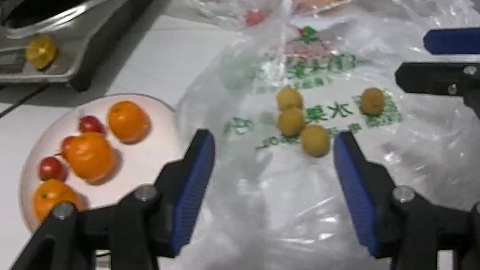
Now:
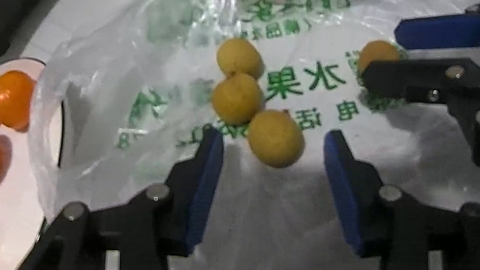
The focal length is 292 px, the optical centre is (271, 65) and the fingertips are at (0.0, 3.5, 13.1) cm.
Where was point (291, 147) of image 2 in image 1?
[325, 145]
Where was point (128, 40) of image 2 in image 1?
[214, 88]
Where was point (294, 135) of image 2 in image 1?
[327, 140]
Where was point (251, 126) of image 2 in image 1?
[301, 136]
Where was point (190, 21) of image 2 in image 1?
[253, 77]
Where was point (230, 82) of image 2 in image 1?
[288, 112]
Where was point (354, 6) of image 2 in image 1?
[357, 67]
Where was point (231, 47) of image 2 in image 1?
[286, 91]
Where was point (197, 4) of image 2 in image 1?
[258, 67]
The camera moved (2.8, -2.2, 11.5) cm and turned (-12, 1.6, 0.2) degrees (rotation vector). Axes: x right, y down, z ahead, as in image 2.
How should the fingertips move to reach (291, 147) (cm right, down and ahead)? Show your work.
In image 1: (325, 145)
Lens distortion: small
With the camera's turn undone = (325, 145) rotated by (12, -1.6, -0.2) degrees = (315, 82)
Shift in y = 82 - 147 = -65 px
Pixels from centre = 82 - 65 = 17 px
Depth = (focal length · move down - pixels from centre · move ahead) / shift = (292 · (-2.2) - 17 · 11.5) / (-65) = (-642.4 - 195.5) / (-65) = -837.9 / (-65) = 12.9 cm
Right of the camera = (x - centre x) · depth / focal length = (291 - 271) · 12.9 / 292 = 0.9 cm
Down from the camera = (y - centre y) · depth / focal length = (147 - 65) · 12.9 / 292 = 3.6 cm
Offset = (right, down, depth) - fingertips = (0.9, 3.6, 12.9) - (0.0, 3.5, 13.1) = (0.9, 0.1, -0.2) cm
Would closing now pinch that exact spot? yes
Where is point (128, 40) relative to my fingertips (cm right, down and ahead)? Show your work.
In image 1: (214, 88)
Lens distortion: too large to triangulate
Depth by eye ≈ 17.4 cm
Right of the camera ≈ -9.4 cm
Down from the camera ≈ -1.6 cm
Offset = (right, down, depth) - fingertips = (-9.4, -1.6, 17.4) - (0.0, 3.5, 13.1) = (-9.4, -5.1, 4.3) cm
Would closing now pinch that exact spot? no
